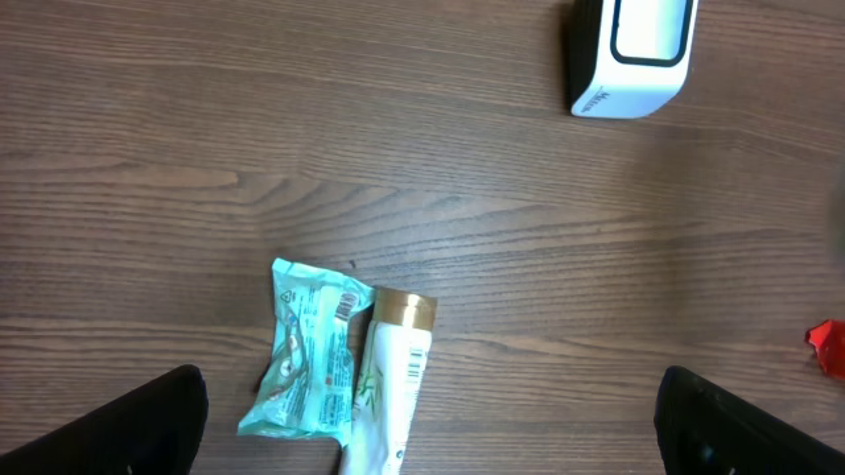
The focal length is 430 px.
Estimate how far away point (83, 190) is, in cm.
32.1
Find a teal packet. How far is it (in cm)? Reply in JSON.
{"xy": [300, 409], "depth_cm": 30.3}
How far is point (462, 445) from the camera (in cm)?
35.6
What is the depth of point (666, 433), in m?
0.090
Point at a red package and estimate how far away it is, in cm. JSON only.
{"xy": [825, 337], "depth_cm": 44.3}
